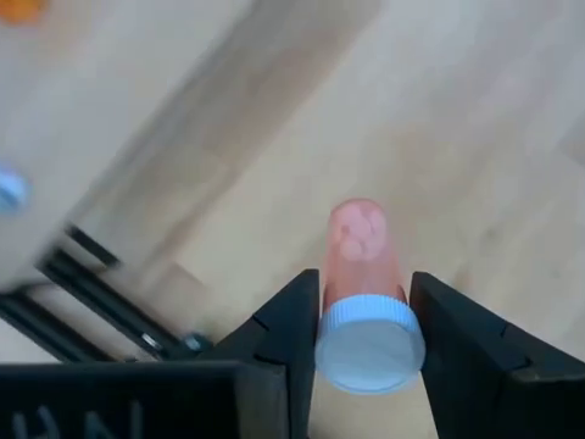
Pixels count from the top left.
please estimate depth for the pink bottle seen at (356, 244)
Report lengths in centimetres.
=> 12.0 cm
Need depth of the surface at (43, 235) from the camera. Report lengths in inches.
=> 10.1 in
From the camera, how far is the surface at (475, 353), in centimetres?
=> 6.3 cm
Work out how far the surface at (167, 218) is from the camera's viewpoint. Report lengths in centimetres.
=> 40.3 cm
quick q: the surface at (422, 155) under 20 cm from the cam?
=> nope
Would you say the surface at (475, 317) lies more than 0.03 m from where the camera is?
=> yep
